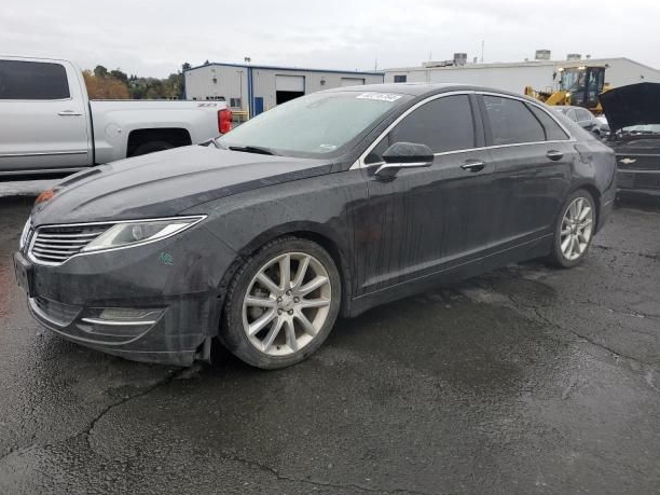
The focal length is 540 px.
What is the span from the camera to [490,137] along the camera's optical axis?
420 centimetres

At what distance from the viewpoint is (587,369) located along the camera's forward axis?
3292 mm

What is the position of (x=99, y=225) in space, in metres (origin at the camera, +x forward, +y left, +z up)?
(2.76, 1.17, 0.11)

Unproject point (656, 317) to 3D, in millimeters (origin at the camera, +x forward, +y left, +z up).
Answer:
(4101, -2460, -528)

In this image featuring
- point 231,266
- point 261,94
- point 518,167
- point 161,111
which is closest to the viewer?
point 231,266

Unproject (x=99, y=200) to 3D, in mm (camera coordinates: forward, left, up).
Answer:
(2957, 1254, 258)

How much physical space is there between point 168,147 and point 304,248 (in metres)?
5.82

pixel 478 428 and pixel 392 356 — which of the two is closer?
pixel 478 428

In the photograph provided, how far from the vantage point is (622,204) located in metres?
9.05

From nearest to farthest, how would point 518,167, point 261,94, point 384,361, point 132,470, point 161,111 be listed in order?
point 132,470 < point 384,361 < point 518,167 < point 161,111 < point 261,94

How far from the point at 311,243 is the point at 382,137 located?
0.90 m

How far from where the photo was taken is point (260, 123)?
4.38 m

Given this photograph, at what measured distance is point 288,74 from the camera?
34.4 m

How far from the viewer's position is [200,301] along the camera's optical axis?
109 inches

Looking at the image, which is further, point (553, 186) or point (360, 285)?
point (553, 186)

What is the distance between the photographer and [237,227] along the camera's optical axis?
2818mm

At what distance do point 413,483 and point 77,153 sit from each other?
7.08 meters

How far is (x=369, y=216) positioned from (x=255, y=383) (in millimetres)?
1206

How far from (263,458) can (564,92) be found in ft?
80.4

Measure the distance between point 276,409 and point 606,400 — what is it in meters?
1.77

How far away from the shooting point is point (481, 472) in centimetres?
234

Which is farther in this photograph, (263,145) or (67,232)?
(263,145)

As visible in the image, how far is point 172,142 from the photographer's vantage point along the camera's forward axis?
824 centimetres
